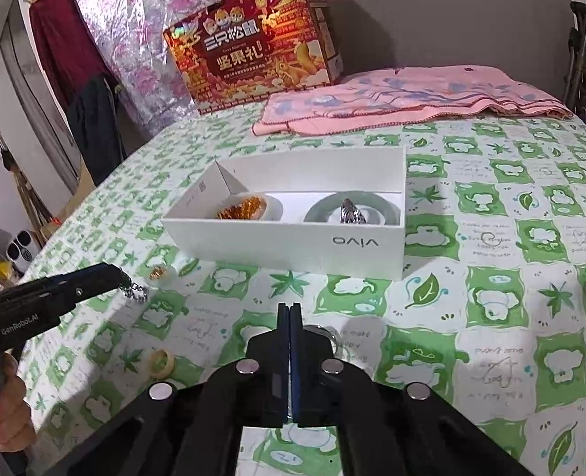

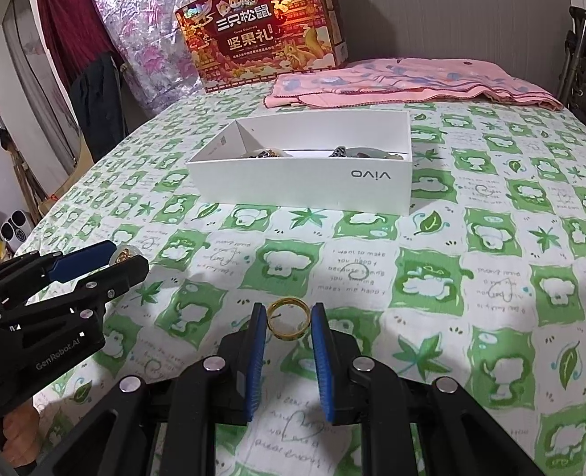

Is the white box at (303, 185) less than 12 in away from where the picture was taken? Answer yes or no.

yes

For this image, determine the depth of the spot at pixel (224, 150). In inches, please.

It's about 10.6 in away.

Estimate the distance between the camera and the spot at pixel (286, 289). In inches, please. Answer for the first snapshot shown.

7.1 in or so.

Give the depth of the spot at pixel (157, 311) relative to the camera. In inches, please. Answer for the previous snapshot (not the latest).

About 7.7 in.

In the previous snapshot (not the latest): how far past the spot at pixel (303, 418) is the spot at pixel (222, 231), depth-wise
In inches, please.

My estimate is 4.8 in.

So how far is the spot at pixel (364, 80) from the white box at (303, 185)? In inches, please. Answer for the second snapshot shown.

Roughly 12.9 in.

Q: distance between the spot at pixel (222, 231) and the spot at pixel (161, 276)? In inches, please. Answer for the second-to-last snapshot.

About 3.5 in apart.

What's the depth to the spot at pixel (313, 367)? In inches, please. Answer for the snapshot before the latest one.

I'd say 3.2 in.

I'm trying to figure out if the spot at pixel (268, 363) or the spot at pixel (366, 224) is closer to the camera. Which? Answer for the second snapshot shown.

The spot at pixel (268, 363) is the nearer one.

